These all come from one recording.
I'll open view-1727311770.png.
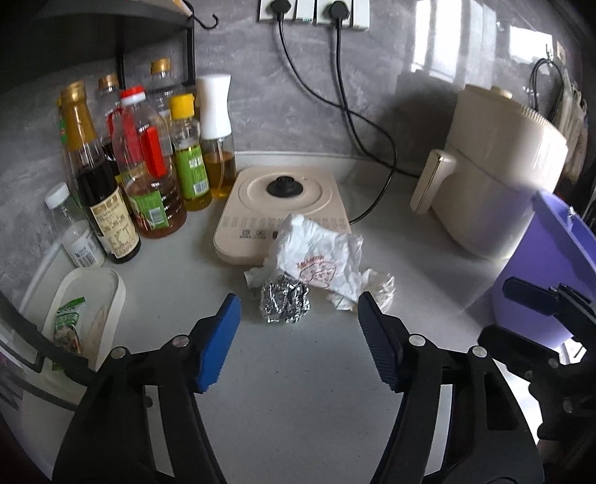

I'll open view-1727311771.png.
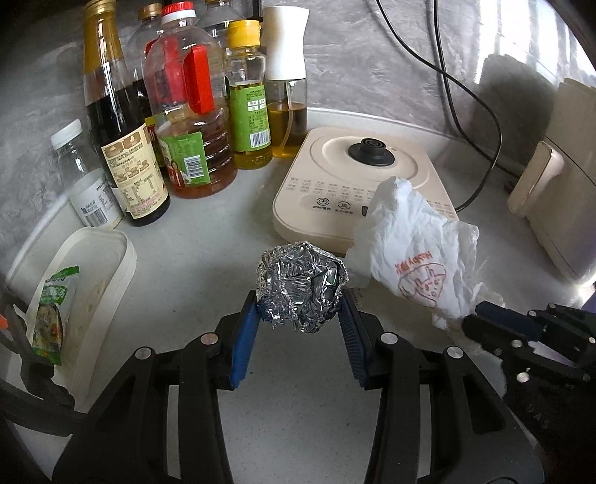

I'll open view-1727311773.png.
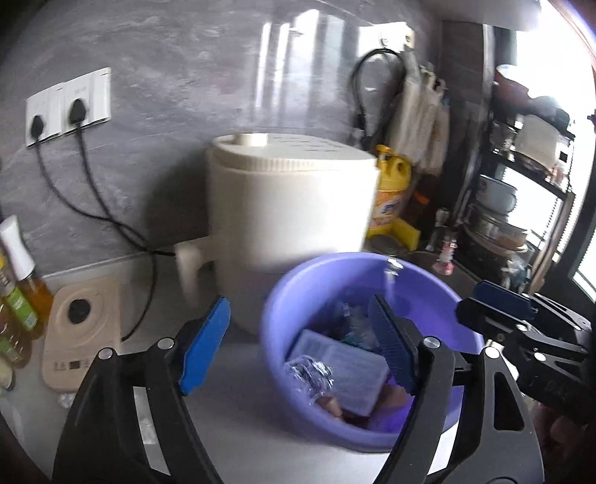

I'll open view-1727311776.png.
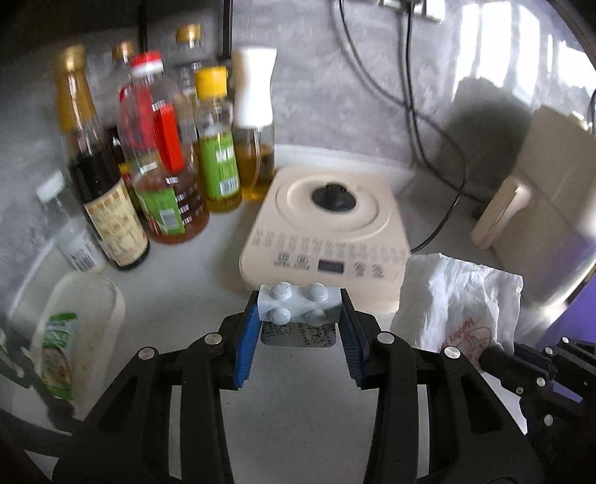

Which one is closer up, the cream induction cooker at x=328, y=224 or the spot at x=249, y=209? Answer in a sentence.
The cream induction cooker at x=328, y=224 is nearer.
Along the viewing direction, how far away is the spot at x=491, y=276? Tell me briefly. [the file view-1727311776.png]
About 10.7 centimeters from the camera.
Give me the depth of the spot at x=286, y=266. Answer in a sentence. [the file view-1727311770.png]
The depth is 21.4 centimeters.
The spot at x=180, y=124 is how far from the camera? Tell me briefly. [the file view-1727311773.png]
Somewhere near 29.8 centimeters.
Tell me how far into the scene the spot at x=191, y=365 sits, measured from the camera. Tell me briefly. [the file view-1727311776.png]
6.1 centimeters.
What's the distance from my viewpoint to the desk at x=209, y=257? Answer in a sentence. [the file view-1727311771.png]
I'd estimate 18.1 centimeters.
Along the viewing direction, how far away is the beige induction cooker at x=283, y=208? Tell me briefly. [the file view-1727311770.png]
31.5 centimeters.
